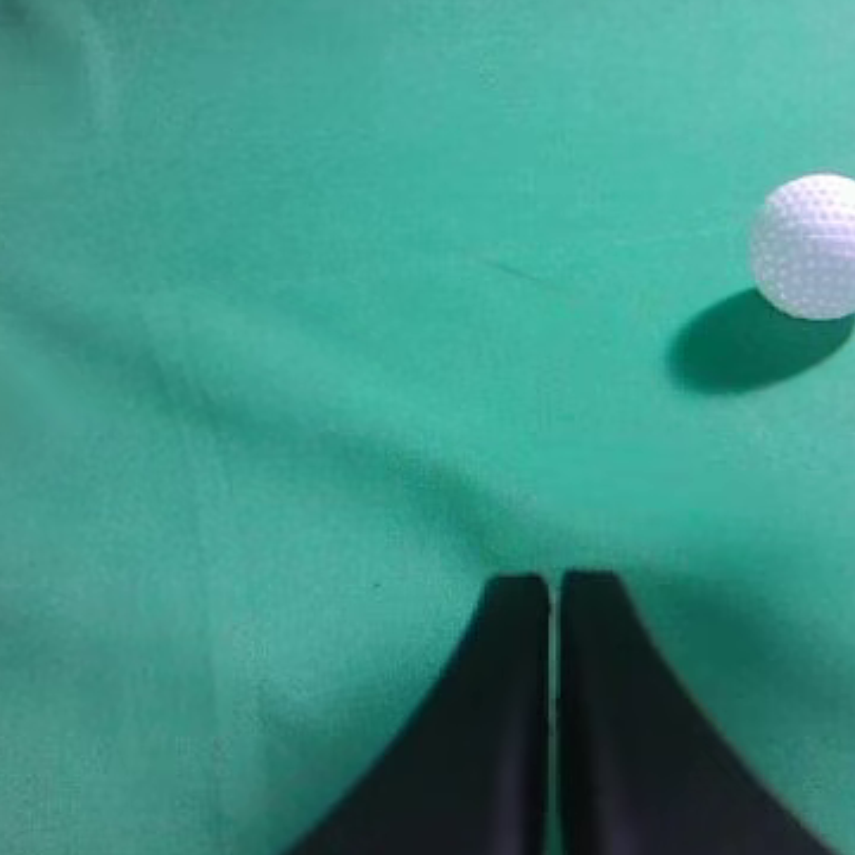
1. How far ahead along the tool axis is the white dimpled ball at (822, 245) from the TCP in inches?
7.9
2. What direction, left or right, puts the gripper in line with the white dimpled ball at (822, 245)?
right
